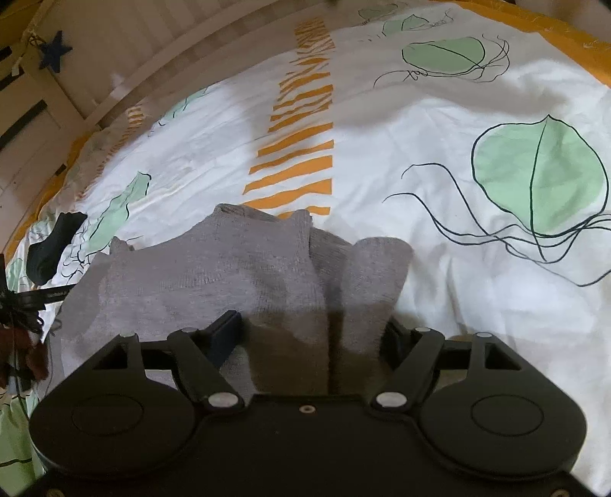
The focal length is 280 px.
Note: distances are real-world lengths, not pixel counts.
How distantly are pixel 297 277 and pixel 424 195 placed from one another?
0.326 feet

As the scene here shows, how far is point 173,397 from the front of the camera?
0.053m

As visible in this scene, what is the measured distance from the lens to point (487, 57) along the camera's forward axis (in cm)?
24.6

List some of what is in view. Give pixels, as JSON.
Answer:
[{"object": "garment", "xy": [237, 275]}]

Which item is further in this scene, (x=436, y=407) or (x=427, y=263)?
(x=427, y=263)

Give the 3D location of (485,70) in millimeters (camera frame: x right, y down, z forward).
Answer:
(212, -218, 242)

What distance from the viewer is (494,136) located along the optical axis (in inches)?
6.85

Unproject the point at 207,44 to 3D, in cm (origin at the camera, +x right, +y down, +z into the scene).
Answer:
(-40.8, -83.5, 86.7)

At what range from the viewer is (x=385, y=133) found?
0.232 m

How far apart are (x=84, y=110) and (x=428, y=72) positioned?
1.650 metres

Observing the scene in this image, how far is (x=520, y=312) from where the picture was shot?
0.090 meters

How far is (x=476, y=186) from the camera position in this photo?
0.148m

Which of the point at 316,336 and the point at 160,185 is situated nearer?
the point at 316,336

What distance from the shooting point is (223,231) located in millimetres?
179

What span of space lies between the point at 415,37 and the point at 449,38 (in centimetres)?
7.4

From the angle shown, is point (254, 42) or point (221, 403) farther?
point (254, 42)

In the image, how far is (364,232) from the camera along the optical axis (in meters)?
0.183

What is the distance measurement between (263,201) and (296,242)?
0.113 m
